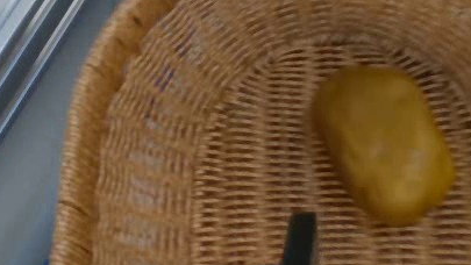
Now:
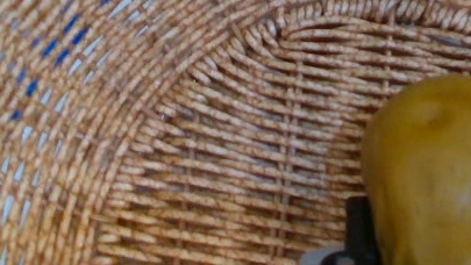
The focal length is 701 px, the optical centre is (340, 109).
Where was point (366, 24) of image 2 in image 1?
[315, 48]
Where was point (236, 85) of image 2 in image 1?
[252, 89]
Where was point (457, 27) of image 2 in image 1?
[364, 41]
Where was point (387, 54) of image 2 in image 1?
[329, 60]
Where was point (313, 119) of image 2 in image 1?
[294, 99]
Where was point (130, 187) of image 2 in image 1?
[206, 146]
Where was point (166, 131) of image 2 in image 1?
[220, 117]
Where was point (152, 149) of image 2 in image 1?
[214, 127]
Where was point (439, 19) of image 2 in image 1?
[353, 39]
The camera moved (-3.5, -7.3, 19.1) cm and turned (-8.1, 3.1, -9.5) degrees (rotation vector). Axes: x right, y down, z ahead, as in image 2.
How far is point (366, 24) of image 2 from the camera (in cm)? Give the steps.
Match in image 1: (315, 48)
Lens distortion: small
With the camera's turn undone = (315, 48) rotated by (8.1, -3.1, 9.5) degrees = (295, -60)
Shift in y = -60 - 24 = -84 px
Pixels from centre = -60 - 109 = -169 px
Depth = (focal length × move down - pixels from centre × move ahead) / shift = (701 × (-7.3) - (-169) × 19.1) / (-84) = (-5117.3 - (-3227.9)) / (-84) = -1889.4 / (-84) = 22.5 cm
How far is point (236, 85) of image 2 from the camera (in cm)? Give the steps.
Match in image 1: (252, 89)
Lens distortion: small
With the camera's turn undone = (252, 89) rotated by (8.1, -3.1, 9.5) degrees = (225, -29)
Shift in y = -29 - 85 = -114 px
Pixels from centre = -29 - 109 = -138 px
Depth = (focal length × move down - pixels from centre × move ahead) / shift = (701 × (-7.3) - (-138) × 19.1) / (-114) = (-5117.3 - (-2635.8)) / (-114) = -2481.5 / (-114) = 21.8 cm
